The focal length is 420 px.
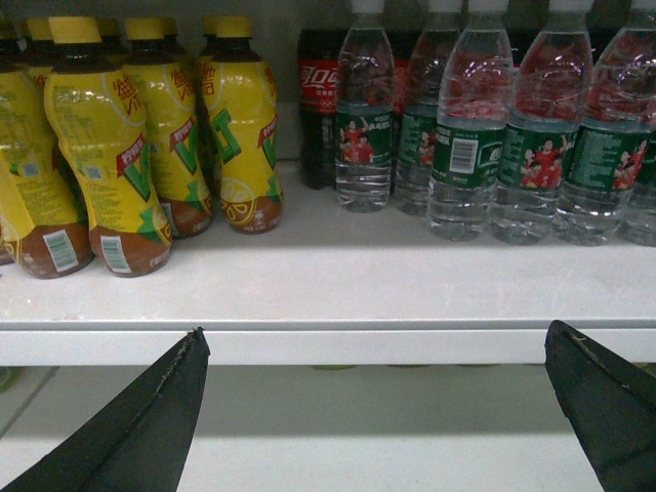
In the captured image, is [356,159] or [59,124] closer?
[59,124]

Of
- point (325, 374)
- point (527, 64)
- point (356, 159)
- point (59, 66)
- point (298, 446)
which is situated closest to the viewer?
point (59, 66)

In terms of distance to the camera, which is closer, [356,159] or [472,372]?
[356,159]

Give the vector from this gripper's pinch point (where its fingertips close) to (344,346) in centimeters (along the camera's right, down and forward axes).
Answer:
(-0.2, 4.9, 22.1)

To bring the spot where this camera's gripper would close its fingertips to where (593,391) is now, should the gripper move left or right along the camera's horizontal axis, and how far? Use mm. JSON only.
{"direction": "right", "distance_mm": 44}

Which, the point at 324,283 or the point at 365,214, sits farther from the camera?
the point at 365,214

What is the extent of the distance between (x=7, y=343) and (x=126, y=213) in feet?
0.441

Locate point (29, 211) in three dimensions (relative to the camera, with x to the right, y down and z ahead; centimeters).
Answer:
(-25.2, -3.6, 33.6)

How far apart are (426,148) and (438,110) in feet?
0.180

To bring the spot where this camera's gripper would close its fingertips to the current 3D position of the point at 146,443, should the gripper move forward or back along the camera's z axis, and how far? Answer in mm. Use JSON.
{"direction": "back", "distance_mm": 28}

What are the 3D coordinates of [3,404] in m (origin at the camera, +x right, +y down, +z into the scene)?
(-0.454, 0.203, 0.560)

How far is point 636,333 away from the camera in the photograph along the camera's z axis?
0.318 m

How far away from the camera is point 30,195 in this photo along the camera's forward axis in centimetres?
33.2

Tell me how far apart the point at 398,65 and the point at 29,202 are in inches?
14.34

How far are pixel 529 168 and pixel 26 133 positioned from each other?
41.8 cm

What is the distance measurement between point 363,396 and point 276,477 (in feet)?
0.510

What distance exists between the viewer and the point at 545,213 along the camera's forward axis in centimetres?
39.8

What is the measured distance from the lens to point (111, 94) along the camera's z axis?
11.65 inches

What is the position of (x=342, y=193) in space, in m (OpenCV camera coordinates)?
(0.008, -0.074, 0.488)

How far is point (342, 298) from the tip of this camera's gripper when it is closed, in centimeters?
24.7

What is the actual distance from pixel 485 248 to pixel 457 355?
13.6cm

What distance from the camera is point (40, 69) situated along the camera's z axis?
12.37 inches

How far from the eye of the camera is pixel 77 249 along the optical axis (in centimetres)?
36.9

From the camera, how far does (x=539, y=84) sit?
13.59 inches

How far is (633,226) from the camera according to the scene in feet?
1.346

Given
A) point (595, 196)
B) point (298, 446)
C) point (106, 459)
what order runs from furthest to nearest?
point (298, 446)
point (595, 196)
point (106, 459)

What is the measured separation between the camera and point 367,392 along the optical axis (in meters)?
0.574
